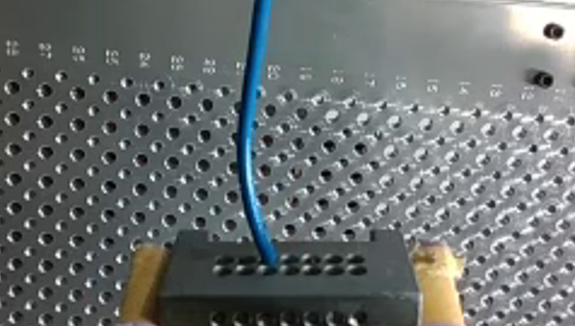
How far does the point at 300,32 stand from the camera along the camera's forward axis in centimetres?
45.1

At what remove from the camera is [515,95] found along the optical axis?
1.526ft

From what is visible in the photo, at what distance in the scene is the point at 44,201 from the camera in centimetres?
47.8

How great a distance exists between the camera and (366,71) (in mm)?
459

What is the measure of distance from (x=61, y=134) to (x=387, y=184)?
0.703 feet

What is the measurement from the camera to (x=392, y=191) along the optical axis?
482 millimetres

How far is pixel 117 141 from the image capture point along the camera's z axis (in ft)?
1.534

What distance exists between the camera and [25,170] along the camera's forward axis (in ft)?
1.548

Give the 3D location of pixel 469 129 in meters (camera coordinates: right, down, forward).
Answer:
(0.118, -0.022, 0.471)

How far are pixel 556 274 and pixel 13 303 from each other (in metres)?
0.374

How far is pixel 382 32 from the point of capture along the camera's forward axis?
452mm

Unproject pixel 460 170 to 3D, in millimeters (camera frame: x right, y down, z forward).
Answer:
(114, 5, 479)

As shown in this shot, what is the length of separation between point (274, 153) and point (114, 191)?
0.108 meters

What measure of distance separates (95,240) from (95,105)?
92 mm

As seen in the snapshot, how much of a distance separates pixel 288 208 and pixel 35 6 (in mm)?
203

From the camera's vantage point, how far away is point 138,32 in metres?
0.449

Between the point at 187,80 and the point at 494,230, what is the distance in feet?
0.747

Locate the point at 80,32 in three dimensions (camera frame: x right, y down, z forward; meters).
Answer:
(-0.127, -0.080, 0.448)
